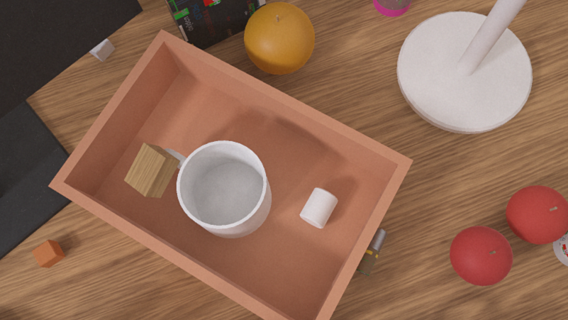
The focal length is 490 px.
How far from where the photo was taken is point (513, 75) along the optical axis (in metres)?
0.562

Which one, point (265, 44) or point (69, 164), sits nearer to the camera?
point (69, 164)

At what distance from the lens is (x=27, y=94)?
498mm

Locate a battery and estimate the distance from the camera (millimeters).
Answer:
[372,252], 513 millimeters

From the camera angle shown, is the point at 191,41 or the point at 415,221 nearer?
the point at 415,221

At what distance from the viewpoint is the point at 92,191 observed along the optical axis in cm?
54.7

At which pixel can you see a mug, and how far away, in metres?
[223, 189], 0.547 metres

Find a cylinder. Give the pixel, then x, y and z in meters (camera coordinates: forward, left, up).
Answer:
[318, 207], at (0.511, -0.036, -0.050)

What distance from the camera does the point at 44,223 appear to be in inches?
21.56

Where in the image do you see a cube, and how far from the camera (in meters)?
(48, 253), 0.521 meters

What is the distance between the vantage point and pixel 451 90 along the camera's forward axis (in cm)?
56.0

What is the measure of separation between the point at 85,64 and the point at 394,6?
1.261ft

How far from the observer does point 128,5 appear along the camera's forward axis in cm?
50.4

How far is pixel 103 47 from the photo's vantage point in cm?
58.9

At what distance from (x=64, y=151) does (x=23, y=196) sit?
0.215 feet

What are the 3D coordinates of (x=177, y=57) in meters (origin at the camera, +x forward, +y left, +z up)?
(0.551, 0.120, 0.115)

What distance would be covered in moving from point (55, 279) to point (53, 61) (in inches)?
9.20

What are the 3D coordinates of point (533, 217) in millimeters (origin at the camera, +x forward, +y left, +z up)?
(479, -246, -57)

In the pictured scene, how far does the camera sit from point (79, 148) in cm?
49.5

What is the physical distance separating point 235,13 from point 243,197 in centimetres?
21.4

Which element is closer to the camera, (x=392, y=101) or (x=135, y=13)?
(x=135, y=13)
